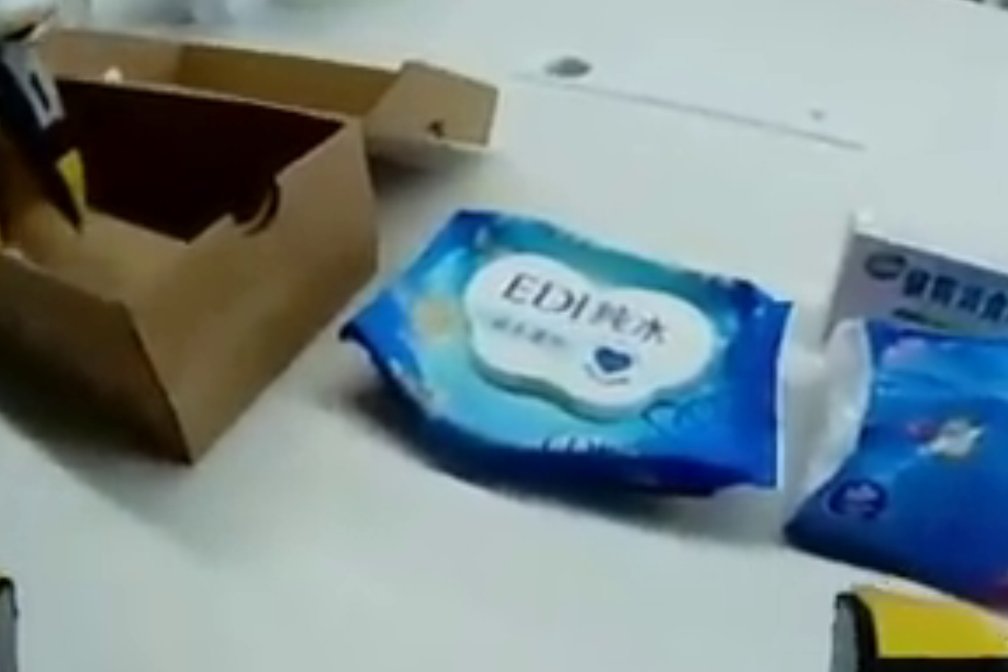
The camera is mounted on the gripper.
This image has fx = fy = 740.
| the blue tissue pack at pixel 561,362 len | 18 cm |
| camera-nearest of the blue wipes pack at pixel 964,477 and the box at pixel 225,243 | The blue wipes pack |
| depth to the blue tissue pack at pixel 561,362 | 29 cm |
